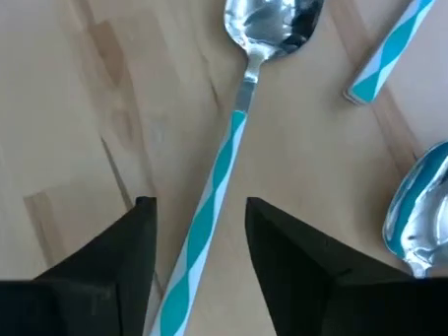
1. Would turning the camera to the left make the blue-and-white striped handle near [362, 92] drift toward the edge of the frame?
yes
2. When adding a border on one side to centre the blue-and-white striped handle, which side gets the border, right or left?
right
